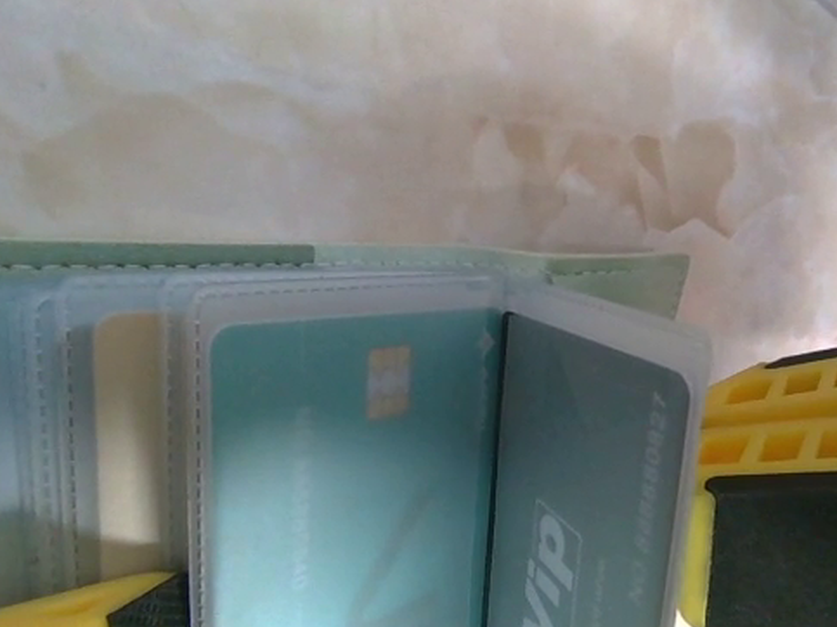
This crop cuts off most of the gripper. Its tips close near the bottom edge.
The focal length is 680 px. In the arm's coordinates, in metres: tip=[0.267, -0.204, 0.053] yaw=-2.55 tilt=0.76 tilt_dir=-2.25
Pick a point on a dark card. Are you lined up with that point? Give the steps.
Dark card: pixel (577, 546)
Where the gripper would land if lowered vertically: (397, 529)
Error right in the image: about 0.021 m
Error up in the image: about -0.002 m
Image right, in the arm's axes = (cos(yaw), sin(yaw)) = (cos(-2.55), sin(-2.55)) = (-0.830, -0.558)
Image up, in the arm's axes = (-sin(yaw), cos(yaw)) = (0.558, -0.830)
Move = error right * image right + error up * image up = 0.021 * (-0.830, -0.558) + (-0.002) * (0.558, -0.830) = (-0.019, -0.010) m
New position = tip + move = (0.267, -0.204) + (-0.019, -0.010) = (0.248, -0.214) m
Distance to move = sqrt((-0.019)^2 + (-0.010)^2) = 0.021 m
Lined up (within 0.02 m)? 0.021 >= 0.02, so no
